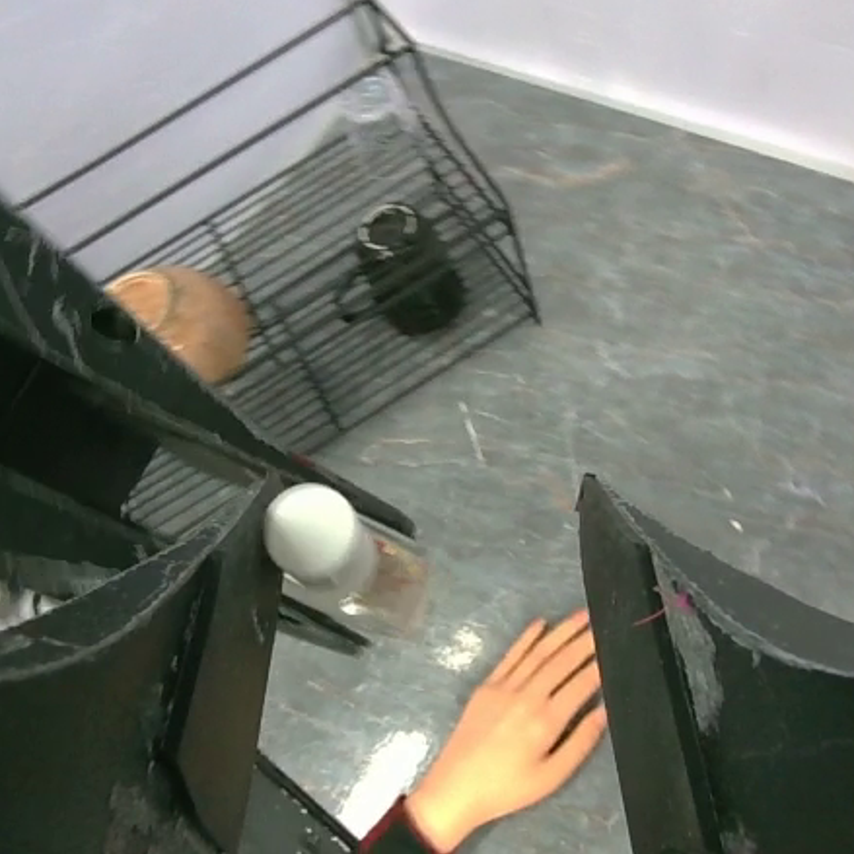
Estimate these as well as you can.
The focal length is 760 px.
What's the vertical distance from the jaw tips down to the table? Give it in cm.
I'd estimate 47.7 cm.
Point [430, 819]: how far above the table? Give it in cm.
It's 4.6 cm up.
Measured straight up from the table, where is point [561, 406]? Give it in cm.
It's 0.0 cm up.
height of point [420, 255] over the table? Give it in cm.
It's 10.5 cm up.
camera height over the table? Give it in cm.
It's 61.5 cm up.
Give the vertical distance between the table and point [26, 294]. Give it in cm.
Its height is 51.7 cm.
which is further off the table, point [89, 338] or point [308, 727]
Point [89, 338] is higher.
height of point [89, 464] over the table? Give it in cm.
It's 46.4 cm up.
